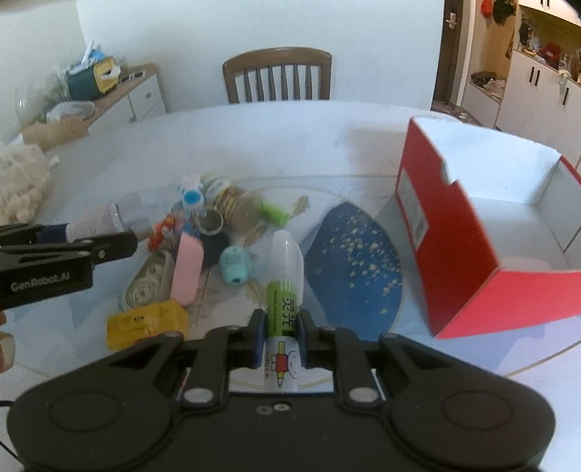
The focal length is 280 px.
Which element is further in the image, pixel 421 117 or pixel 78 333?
pixel 421 117

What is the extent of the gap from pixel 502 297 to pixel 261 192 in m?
0.294

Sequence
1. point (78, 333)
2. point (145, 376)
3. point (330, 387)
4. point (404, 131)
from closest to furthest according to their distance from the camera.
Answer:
point (145, 376) → point (330, 387) → point (78, 333) → point (404, 131)

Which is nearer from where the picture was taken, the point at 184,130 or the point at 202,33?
the point at 184,130

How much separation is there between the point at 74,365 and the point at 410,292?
34.7cm

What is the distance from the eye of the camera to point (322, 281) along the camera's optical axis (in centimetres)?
26.3

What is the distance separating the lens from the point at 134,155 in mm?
462

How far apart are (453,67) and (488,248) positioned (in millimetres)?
3188

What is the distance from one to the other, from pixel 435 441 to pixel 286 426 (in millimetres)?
30

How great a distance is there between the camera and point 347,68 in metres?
1.056

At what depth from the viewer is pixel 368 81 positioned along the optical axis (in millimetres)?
1095

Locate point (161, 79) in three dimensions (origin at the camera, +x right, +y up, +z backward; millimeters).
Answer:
(-582, 731, -1040)

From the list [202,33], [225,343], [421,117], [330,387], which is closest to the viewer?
[225,343]

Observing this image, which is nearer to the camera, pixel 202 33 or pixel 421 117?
pixel 421 117

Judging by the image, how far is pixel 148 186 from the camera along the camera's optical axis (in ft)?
1.261

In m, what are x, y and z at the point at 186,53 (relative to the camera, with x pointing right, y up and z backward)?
(-0.440, 0.801, -0.966)

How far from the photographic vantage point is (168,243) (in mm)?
278

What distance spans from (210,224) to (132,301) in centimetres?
11.3

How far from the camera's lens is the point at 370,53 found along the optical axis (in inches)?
39.08

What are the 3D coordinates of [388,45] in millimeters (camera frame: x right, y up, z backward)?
(427, 833, -957)

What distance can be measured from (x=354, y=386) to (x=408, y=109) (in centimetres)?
63.3

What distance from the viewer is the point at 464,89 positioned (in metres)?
2.234

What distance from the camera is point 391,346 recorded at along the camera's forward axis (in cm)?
8.2
